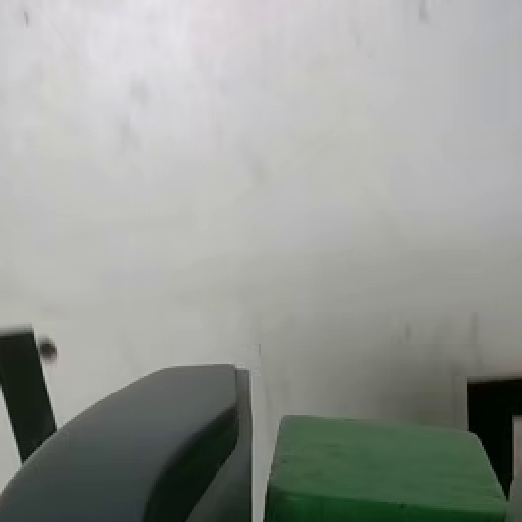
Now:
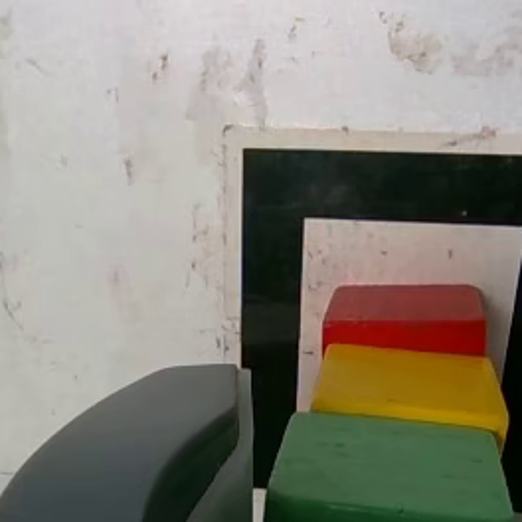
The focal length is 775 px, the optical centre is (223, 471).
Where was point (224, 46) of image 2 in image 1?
[452, 319]
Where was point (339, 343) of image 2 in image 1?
out of view
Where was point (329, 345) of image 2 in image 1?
out of view
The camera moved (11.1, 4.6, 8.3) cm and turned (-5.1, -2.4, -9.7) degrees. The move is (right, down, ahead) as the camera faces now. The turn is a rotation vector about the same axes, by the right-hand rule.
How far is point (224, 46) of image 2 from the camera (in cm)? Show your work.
In image 1: (452, 319)
Lens distortion: small
With the camera's turn undone = (452, 319) rotated by (5.1, 2.4, 9.7) degrees = (522, 289)
Parallax in x = 522 − 224 = 298 px
Pixels from centre = 522 − 223 = 299 px
Depth = (focal length × move right − pixels from centre × move ahead) / parallax = (775 × 11.1 − 299 × 8.3) / 298 = (8602.5 − 2481.7) / 298 = 6120.8 / 298 = 20.5 cm
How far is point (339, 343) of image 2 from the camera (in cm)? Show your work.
In image 1: out of view, so can't triangulate
Depth ≈ 19.7 cm
